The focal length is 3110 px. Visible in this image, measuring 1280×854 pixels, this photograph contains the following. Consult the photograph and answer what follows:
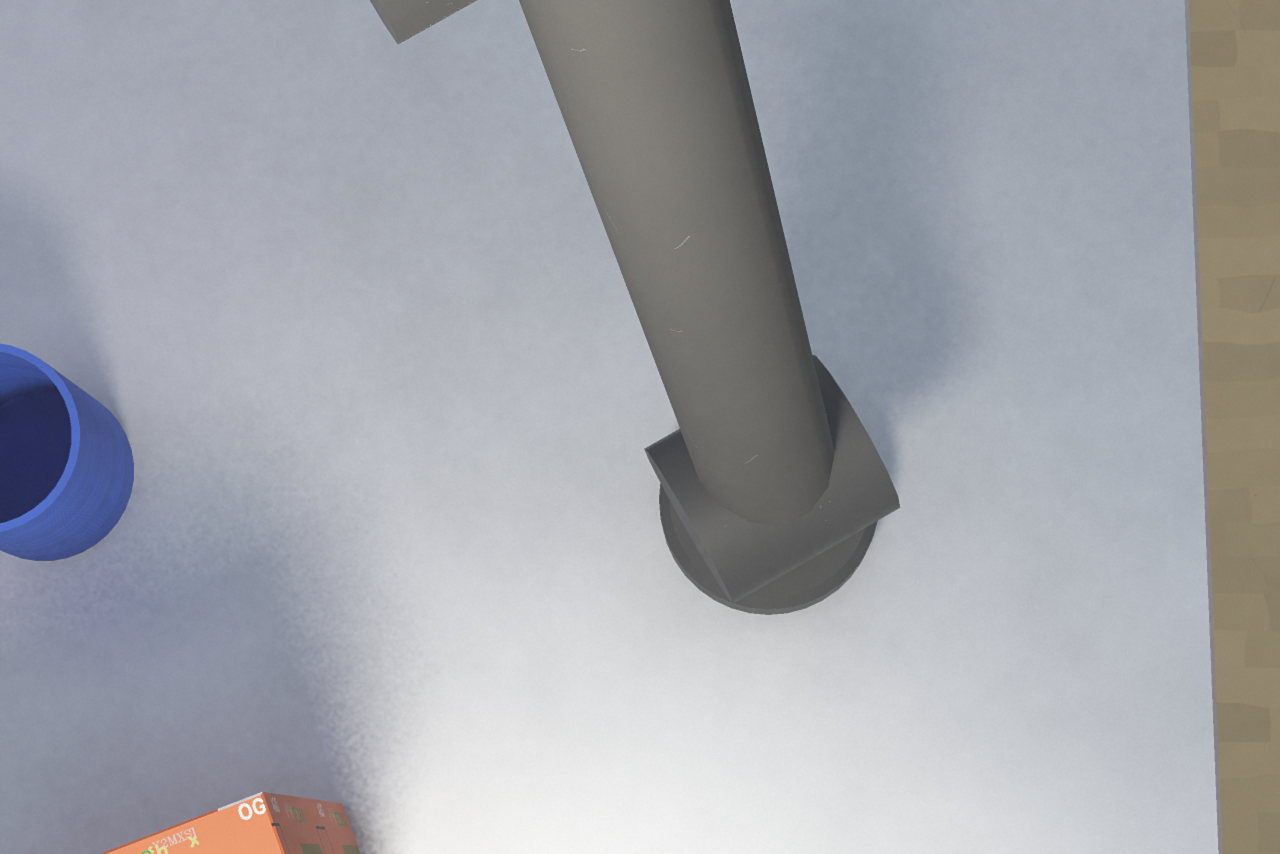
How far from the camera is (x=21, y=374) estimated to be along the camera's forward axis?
1188 millimetres

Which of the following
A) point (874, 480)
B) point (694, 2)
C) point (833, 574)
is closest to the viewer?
point (694, 2)

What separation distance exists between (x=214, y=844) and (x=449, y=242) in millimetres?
325

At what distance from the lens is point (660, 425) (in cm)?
122.7

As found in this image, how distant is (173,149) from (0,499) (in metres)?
0.156

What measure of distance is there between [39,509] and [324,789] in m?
0.170

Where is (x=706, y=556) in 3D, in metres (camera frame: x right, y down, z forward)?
(0.024, 0.047, 1.118)

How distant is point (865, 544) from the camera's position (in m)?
1.186

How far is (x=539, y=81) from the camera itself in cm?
124.8

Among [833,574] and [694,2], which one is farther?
[833,574]

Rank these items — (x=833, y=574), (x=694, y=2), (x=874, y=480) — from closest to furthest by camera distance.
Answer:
(x=694, y=2)
(x=874, y=480)
(x=833, y=574)

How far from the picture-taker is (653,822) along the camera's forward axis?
47.48 inches

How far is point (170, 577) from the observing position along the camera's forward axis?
4.017 ft

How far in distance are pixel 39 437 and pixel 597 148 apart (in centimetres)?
49.6

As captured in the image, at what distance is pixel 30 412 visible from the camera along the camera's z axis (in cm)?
123.1

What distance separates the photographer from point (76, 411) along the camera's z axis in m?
1.128

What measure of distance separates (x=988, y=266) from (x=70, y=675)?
1.298 ft

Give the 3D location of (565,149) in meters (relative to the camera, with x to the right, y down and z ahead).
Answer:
(-0.030, -0.111, 1.244)

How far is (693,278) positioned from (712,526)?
235 millimetres

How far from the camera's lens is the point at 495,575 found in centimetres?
122.1

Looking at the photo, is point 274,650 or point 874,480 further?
point 274,650

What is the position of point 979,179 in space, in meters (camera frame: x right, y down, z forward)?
(0.135, -0.098, 1.238)

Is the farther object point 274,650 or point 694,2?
point 274,650
